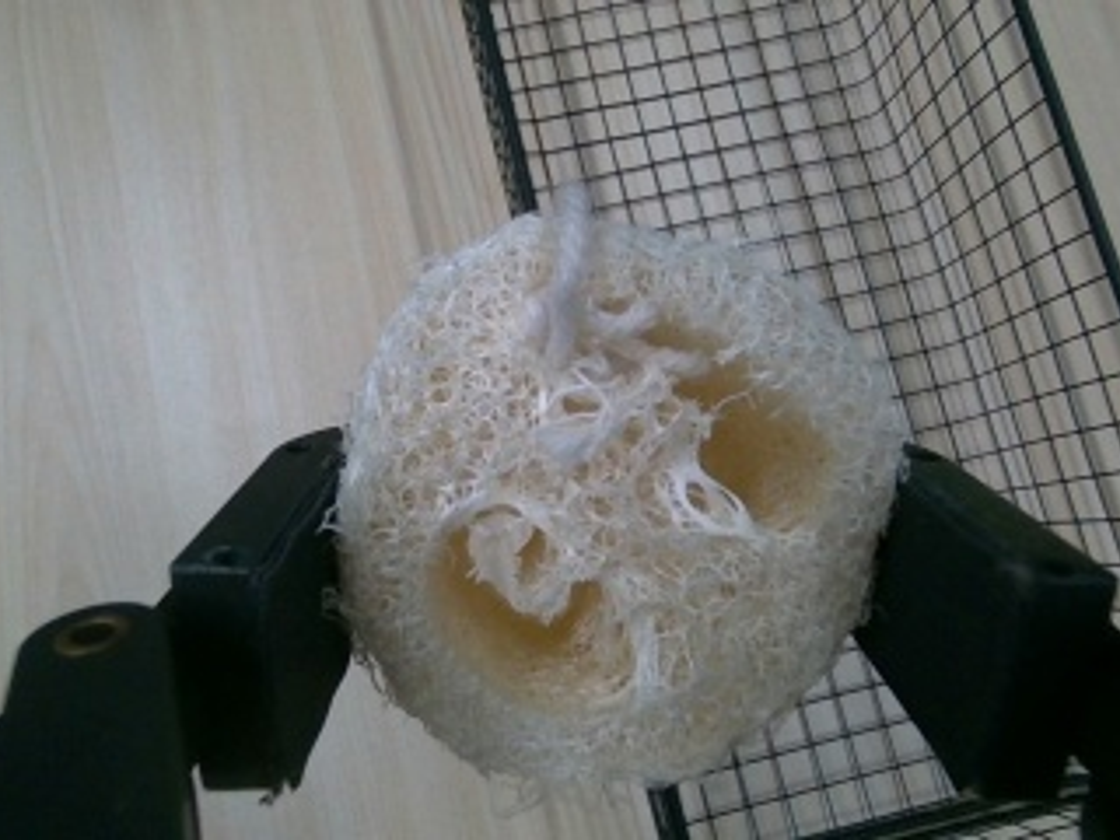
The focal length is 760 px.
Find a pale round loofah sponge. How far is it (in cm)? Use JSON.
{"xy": [624, 435], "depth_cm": 6.8}
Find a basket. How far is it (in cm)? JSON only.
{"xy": [838, 131], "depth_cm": 28.2}
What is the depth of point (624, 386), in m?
0.068
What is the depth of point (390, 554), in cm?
7.0
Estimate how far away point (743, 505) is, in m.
0.074
